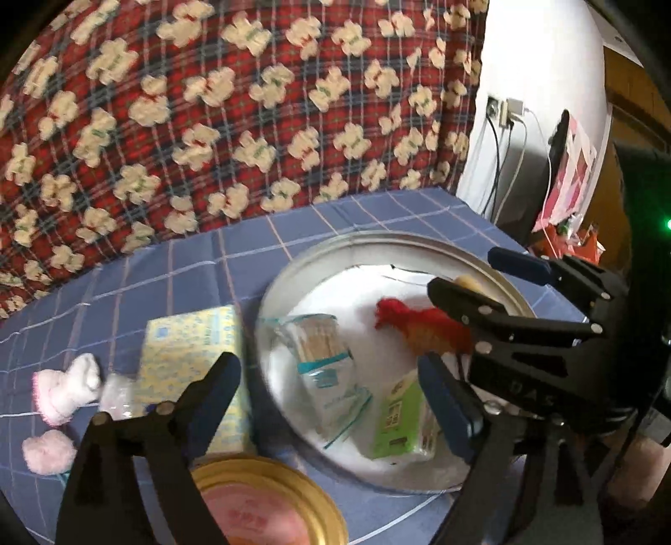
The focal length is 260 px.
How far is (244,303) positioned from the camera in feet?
0.958

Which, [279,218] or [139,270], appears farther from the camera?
[279,218]

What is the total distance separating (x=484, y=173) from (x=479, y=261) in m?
0.603

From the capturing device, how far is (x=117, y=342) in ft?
0.764

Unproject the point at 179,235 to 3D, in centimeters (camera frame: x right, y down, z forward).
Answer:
(-26.3, -9.0, 39.3)

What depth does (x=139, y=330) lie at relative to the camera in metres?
0.252

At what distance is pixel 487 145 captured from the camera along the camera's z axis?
58.1 centimetres

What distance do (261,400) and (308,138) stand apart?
405 mm

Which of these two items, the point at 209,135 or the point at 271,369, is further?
the point at 209,135

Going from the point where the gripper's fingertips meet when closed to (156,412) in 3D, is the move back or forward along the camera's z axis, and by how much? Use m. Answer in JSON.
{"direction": "back", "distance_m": 0.065}

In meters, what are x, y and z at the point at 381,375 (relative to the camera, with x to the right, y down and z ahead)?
(0.049, 0.082, 0.224)

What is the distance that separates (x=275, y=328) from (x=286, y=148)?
326mm

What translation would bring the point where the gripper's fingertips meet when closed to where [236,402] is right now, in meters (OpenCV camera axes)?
(-0.063, 0.045, 0.025)

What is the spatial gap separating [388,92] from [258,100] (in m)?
0.245

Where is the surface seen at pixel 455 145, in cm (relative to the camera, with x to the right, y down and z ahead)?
(30.8, -34.2, 49.6)

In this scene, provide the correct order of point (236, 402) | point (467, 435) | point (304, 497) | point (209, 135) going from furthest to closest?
point (209, 135)
point (236, 402)
point (304, 497)
point (467, 435)

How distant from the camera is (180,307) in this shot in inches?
11.18

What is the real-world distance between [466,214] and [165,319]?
0.566 metres

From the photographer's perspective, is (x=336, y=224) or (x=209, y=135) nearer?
(x=209, y=135)

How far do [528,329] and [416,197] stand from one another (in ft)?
1.665

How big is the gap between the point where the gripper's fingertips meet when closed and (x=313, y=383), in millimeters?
58

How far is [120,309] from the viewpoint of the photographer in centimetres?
27.0

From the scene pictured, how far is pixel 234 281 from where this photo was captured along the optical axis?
320 millimetres

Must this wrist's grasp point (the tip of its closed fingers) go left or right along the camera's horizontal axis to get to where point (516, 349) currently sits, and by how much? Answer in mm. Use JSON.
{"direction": "right", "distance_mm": 75}

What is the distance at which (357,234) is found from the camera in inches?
11.29

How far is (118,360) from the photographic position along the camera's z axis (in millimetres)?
217

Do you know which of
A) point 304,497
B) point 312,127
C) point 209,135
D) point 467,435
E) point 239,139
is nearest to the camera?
point 467,435
